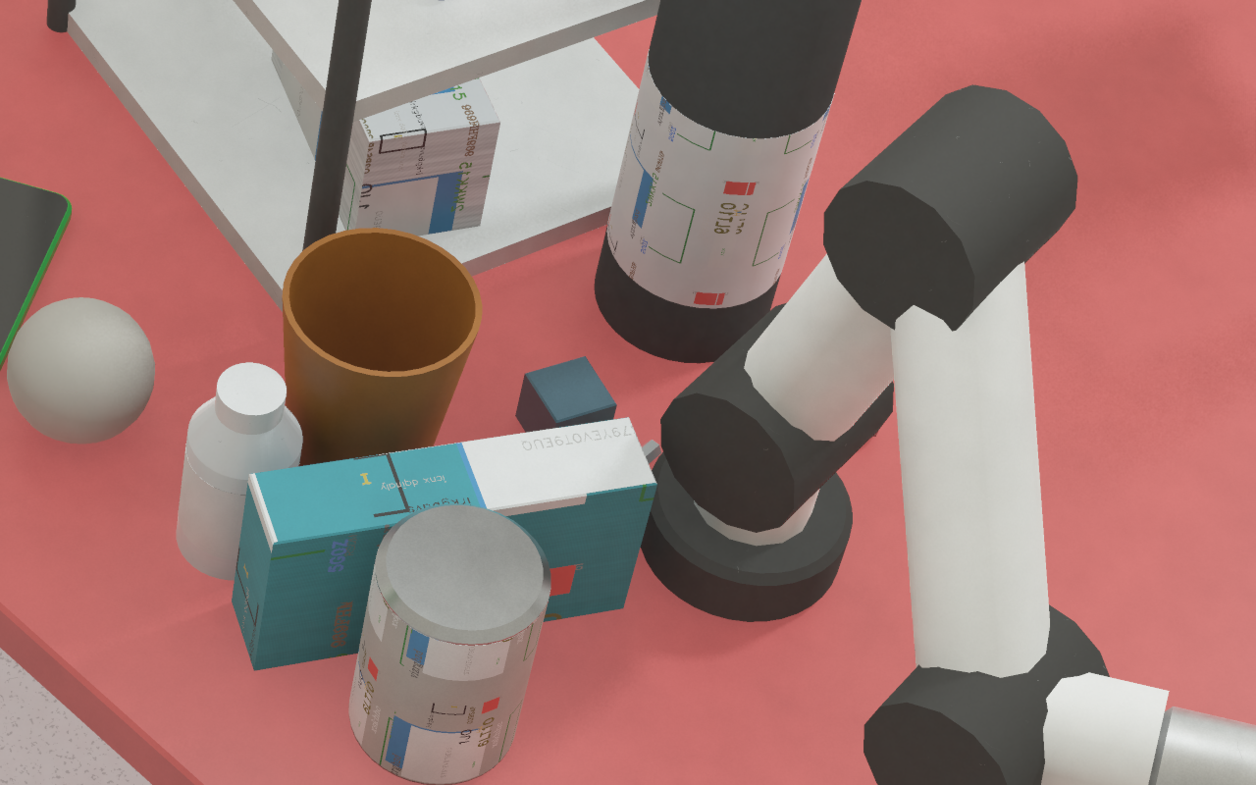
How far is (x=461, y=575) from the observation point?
1.461 metres

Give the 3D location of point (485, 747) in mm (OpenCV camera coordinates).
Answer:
(-61, 152, 1508)

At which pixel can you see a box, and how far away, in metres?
[359, 500], 1.502 metres

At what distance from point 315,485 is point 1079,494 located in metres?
0.402

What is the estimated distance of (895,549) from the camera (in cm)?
165.5

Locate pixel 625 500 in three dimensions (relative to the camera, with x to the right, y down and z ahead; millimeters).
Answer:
(-1, 47, 1539)

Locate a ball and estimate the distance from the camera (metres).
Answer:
[80, 370], 1.566 metres

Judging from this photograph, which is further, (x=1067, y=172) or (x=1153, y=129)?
(x=1153, y=129)

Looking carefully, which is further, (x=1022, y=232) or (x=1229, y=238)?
(x=1229, y=238)

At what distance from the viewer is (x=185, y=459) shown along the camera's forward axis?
1544mm

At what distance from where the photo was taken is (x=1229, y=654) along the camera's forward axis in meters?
1.648

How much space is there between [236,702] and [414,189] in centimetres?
28.7

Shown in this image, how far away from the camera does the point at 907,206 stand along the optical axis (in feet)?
4.559

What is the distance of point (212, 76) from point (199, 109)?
0.99 inches

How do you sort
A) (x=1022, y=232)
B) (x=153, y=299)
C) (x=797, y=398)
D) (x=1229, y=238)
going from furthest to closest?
(x=1229, y=238) > (x=153, y=299) > (x=797, y=398) > (x=1022, y=232)

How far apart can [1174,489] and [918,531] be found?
0.309 metres

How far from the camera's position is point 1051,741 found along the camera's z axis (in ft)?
4.698

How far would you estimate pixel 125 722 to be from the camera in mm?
1520

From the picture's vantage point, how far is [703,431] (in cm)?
154.5
